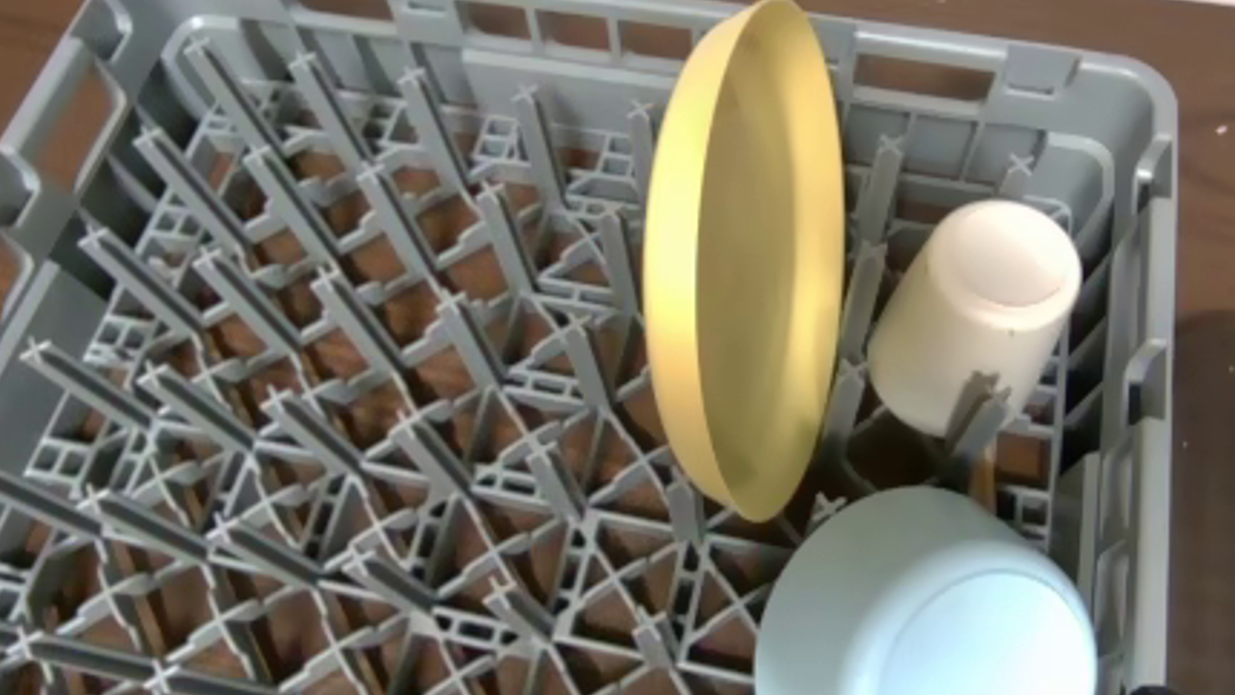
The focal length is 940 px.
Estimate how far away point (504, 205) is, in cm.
42.9
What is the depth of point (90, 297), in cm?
46.3
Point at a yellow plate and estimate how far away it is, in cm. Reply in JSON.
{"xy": [742, 216], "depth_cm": 37.2}
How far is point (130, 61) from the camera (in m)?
0.46
